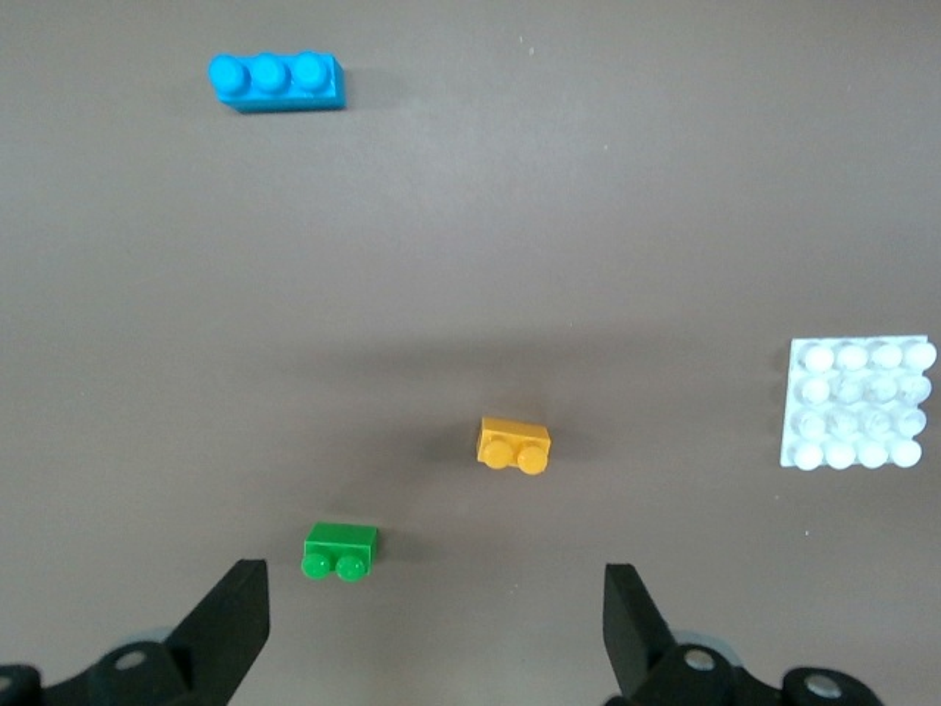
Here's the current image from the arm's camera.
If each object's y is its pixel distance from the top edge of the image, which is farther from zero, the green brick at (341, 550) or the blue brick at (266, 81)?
the green brick

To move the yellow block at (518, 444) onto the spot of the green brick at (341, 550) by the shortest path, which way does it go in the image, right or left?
left

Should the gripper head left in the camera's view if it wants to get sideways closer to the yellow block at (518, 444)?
no

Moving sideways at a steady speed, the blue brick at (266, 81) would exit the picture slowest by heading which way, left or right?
right

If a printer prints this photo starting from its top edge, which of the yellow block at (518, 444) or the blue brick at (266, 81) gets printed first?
the blue brick

